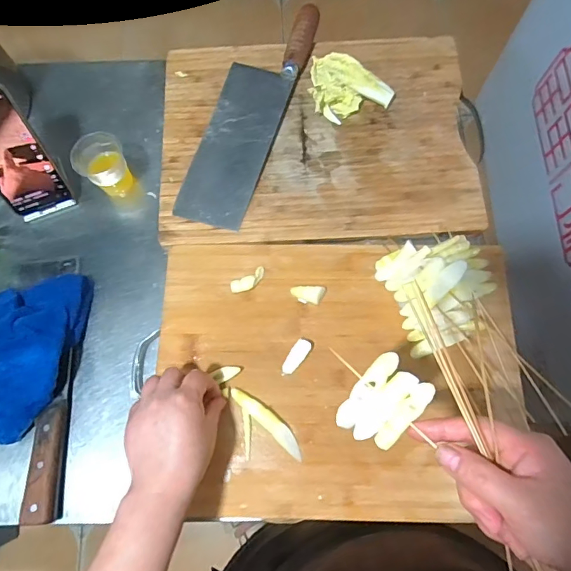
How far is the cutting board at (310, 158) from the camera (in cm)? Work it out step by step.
Opposite edges: (160, 186), (478, 170)
Real span ≈ 40.7 cm
Apparent span = √((478 − 160)² + (186 − 170)²) = 318 px
Focal length ≈ 450 px
Distance = focal length × real span ÷ apparent span = 450 × 40.7 ÷ 318 = 57.6 cm
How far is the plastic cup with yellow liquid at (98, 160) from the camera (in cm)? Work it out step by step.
Opposite edges: (74, 143), (134, 185)
Real span ≈ 9.0 cm
Apparent span = √((134 − 74)² + (185 − 143)²) = 73 px
Distance = focal length × real span ÷ apparent span = 450 × 9.0 ÷ 73 = 55.5 cm
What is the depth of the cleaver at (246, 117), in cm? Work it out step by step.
Opposite edges: (306, 4), (215, 227)
Real span ≈ 30.9 cm
Apparent span = √((306 − 215)² + (227 − 4)²) = 241 px
Distance = focal length × real span ÷ apparent span = 450 × 30.9 ÷ 241 = 57.7 cm
